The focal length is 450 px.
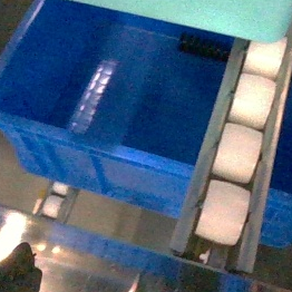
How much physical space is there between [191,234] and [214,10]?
13.0cm

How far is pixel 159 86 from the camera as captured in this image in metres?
0.76

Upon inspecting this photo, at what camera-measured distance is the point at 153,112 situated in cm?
74.4

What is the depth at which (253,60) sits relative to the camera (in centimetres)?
26.7

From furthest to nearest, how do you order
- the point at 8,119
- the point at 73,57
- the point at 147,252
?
the point at 73,57, the point at 8,119, the point at 147,252

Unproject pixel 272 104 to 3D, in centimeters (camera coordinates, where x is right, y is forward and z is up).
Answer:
(7.3, 25.2, 2.4)

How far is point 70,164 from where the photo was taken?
0.59 meters

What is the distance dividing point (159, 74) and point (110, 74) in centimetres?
8.2

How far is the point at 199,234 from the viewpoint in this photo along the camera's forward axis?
22.2 centimetres

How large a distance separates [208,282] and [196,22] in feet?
0.51

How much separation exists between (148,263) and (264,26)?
15.1 cm

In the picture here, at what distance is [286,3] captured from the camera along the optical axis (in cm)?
23.8

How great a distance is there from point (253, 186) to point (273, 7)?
0.10 m

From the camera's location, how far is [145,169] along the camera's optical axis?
0.53 metres

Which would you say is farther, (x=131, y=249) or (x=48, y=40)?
(x=48, y=40)

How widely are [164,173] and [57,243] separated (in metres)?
0.30

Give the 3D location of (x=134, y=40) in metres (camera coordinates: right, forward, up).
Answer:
(-0.019, 0.769, 0.180)

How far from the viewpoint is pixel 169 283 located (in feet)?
0.67

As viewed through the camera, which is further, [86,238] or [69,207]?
[69,207]

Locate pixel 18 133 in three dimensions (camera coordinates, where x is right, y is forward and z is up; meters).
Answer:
(-0.154, 0.556, 0.015)

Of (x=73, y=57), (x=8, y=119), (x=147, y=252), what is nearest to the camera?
(x=147, y=252)

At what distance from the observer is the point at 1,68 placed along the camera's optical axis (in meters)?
0.58

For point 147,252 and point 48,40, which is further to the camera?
point 48,40
